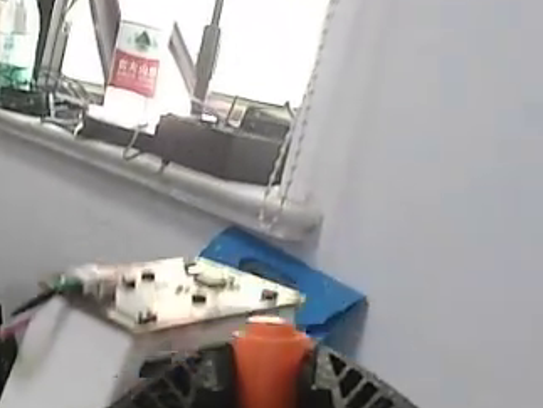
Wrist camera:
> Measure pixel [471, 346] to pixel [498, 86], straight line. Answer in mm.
183 mm.
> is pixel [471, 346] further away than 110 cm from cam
No.
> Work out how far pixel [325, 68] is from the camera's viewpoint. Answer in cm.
64.3 cm.
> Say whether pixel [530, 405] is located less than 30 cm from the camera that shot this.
No.
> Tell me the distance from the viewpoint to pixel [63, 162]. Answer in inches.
36.7 in.
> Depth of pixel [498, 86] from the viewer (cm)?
53.1 cm.
